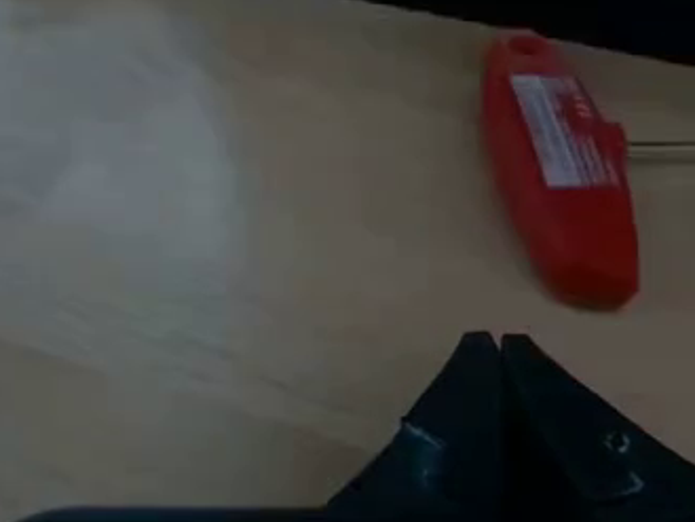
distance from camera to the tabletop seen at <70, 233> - 14.1 centimeters
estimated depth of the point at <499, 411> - 7.6 centimeters
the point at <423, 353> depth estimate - 11.8 centimeters
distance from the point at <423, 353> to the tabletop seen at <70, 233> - 7.3 centimeters
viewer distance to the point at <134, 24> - 19.0 centimeters
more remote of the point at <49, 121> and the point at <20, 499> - the point at <49, 121>
